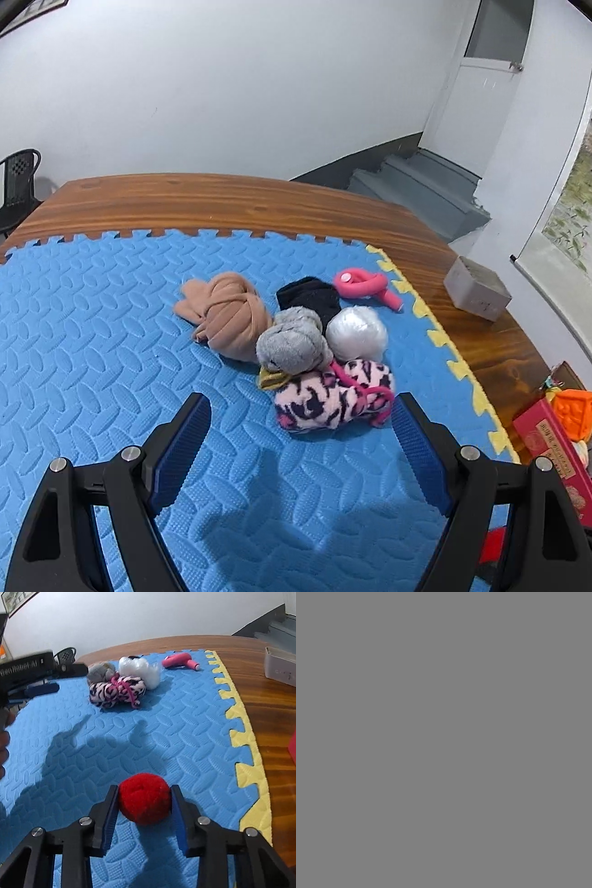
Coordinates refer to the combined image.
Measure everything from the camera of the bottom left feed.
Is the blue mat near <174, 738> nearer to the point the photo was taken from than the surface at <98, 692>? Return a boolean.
True

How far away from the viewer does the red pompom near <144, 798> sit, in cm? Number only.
10.6

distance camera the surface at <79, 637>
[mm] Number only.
1802

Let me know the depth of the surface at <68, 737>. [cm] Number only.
23.2

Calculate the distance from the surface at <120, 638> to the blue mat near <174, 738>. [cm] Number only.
206.7

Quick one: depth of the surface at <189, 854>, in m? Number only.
0.061

